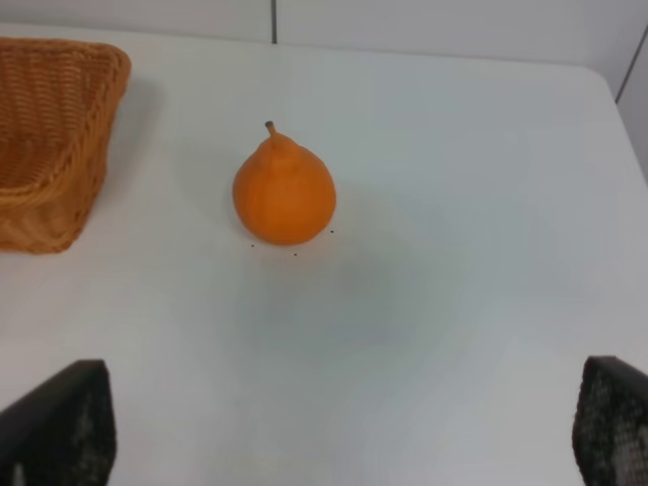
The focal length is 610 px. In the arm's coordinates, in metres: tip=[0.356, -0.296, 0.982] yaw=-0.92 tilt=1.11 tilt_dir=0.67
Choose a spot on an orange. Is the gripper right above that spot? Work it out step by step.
Orange: pixel (285, 193)
Spot straight below the gripper: below the image
Offset right in the image ≈ -0.039 m
Offset up in the image ≈ 0.269 m
Image right, in the arm's axes = (cos(yaw), sin(yaw)) = (cos(-0.92), sin(-0.92)) = (0.606, -0.796)
Image up, in the arm's axes = (-sin(yaw), cos(yaw)) = (0.796, 0.606)
Move = offset right × image right + offset up × image up = -0.039 × (0.606, -0.796) + 0.269 × (0.796, 0.606) = (0.190, 0.194) m
Target = tip + move = (0.356, -0.296) + (0.190, 0.194) = (0.546, -0.102) m
Length of the move = √(0.190² + 0.194²) = 0.272 m
Lined up (within 0.02 m)? 0.272 ≥ 0.02, so no
